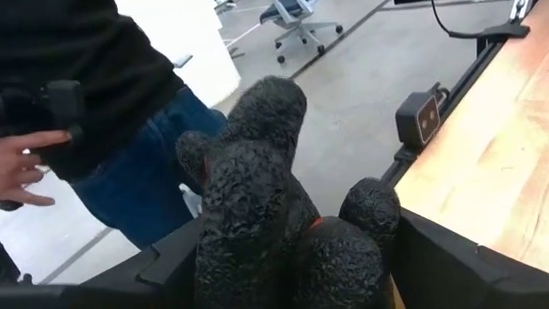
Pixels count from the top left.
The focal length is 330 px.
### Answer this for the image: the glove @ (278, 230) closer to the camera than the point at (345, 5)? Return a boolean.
true

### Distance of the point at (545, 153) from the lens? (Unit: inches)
About 12.3 in.

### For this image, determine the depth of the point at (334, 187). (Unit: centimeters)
About 157.0 cm.

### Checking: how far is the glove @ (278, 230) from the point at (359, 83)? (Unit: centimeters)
Close to 232.2 cm.

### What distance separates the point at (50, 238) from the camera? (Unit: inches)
85.4 in, roughly.

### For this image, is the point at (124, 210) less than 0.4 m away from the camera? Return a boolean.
false

